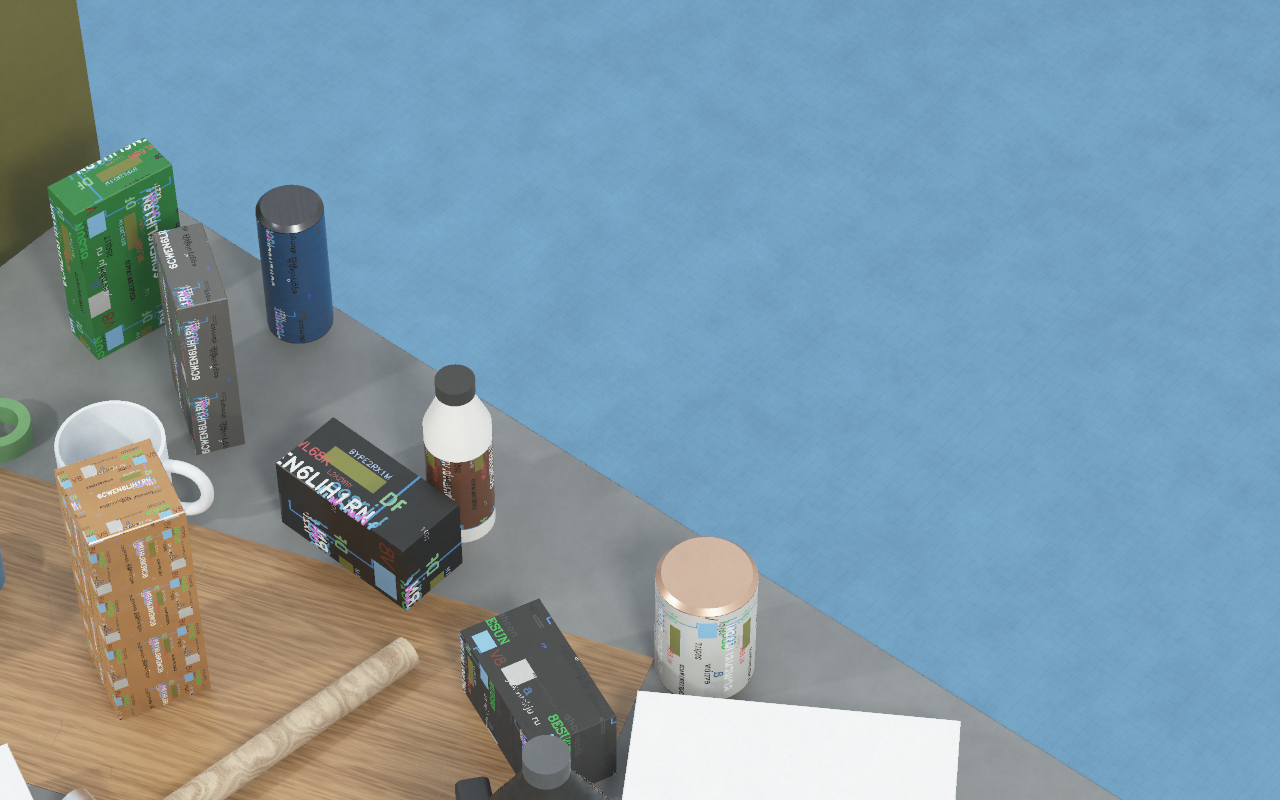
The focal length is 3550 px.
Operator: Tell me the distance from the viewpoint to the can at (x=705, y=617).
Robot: 2.52 m
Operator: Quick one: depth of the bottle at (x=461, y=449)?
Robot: 2.62 m
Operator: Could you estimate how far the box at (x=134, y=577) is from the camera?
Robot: 2.48 m
